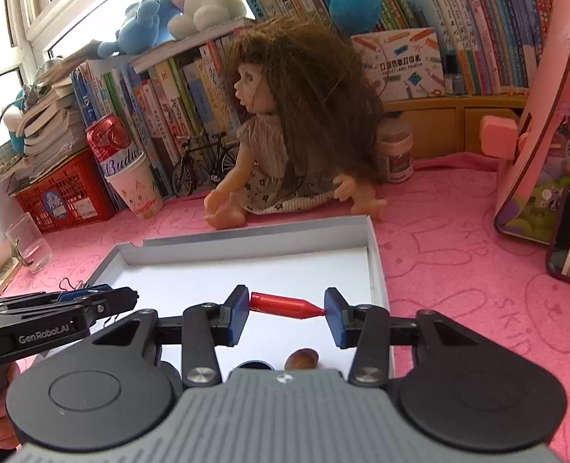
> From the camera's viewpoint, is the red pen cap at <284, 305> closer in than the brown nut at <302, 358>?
Yes.
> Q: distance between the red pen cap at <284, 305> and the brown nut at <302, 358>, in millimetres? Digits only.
64
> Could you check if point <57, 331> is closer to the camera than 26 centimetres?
Yes.
